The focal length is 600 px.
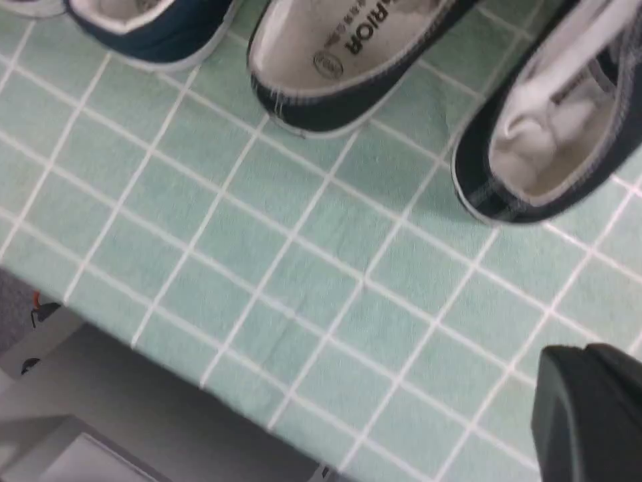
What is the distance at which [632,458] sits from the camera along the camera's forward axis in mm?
76

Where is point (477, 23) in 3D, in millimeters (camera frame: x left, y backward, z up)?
(-80, -311, 111)

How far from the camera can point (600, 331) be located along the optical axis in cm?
30.2

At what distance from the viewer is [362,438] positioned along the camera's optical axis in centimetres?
32.5

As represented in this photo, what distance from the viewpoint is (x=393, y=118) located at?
316 mm

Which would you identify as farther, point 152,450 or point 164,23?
point 152,450

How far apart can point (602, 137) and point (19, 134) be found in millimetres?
302

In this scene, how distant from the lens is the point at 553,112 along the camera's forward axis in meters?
0.26

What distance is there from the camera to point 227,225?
0.33 metres

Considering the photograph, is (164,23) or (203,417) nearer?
(164,23)

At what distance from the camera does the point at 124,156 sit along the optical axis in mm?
336

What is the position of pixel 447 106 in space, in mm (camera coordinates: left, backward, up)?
(-65, -314, 70)

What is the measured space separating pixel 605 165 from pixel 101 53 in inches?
10.40

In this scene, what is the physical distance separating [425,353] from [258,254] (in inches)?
4.07

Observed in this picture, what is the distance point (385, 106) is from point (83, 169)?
170mm

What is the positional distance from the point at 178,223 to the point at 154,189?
23 mm

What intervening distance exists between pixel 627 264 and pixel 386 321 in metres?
0.12

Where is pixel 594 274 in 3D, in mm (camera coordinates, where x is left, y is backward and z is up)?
(-135, -300, -16)

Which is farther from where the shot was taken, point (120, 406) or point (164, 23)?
point (120, 406)

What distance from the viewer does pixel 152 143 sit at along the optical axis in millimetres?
334

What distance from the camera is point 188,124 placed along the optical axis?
33.0 centimetres
